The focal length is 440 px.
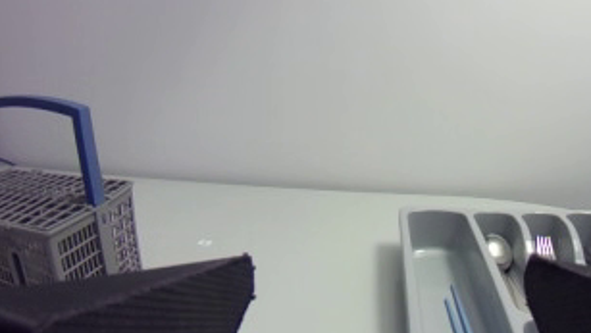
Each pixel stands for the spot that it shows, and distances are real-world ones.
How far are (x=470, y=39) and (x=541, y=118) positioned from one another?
0.204m

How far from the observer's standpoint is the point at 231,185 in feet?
2.751

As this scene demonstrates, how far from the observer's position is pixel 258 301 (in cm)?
44.5

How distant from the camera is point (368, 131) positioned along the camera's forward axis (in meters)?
0.789

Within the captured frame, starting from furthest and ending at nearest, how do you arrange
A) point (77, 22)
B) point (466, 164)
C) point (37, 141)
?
point (37, 141) → point (77, 22) → point (466, 164)

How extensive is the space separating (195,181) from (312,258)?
0.410m

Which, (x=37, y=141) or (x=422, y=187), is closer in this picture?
(x=422, y=187)

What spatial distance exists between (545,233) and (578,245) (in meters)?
0.062

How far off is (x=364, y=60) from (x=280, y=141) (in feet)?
0.713

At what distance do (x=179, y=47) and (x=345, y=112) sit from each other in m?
0.349

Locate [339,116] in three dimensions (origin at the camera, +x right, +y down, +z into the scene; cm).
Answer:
(8.0, -9.1, 79.3)

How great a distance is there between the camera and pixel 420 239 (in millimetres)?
542

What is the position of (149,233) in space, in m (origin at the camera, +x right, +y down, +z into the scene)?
(-0.217, 0.097, 0.612)

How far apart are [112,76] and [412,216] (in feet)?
2.231

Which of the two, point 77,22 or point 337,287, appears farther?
point 77,22

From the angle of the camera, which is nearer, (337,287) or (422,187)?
(337,287)

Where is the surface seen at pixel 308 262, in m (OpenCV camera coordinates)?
(0.014, 0.118, 0.532)

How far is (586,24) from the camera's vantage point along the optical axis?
655 mm

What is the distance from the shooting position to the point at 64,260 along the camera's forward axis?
0.329 meters

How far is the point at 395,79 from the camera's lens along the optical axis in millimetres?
756

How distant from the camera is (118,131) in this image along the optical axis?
2.919 ft

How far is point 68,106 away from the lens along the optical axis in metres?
0.360

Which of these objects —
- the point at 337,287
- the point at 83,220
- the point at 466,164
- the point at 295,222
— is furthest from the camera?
the point at 466,164
